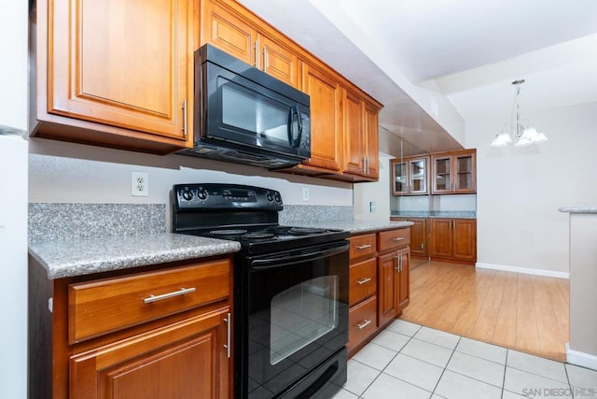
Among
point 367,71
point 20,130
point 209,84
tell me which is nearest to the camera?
point 20,130

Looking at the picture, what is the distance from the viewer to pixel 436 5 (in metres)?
1.71

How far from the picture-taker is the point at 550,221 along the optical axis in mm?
4109

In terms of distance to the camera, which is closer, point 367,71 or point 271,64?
point 271,64

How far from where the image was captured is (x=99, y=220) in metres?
1.21

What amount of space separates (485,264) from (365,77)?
4.10 m

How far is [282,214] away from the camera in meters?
2.06

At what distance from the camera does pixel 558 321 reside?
8.09ft

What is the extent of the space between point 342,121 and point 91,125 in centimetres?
165

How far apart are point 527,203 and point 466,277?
5.07 ft

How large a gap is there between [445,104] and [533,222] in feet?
7.57

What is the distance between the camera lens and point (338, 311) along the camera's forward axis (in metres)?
1.55

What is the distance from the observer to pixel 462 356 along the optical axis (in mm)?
1928

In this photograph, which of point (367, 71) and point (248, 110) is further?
point (367, 71)

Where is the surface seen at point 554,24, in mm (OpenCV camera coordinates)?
(1641, -1118, 1822)

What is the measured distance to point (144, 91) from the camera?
1.13 m

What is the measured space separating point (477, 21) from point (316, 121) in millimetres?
1193

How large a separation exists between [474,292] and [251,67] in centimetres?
346

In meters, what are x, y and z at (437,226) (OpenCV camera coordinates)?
(2.44, 0.48, 5.01)

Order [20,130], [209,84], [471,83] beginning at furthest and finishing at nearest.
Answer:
[471,83] → [209,84] → [20,130]

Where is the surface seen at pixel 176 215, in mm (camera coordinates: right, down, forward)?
(-601, 78, 1404)

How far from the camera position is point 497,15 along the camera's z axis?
1764mm

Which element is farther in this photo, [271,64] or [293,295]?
[271,64]
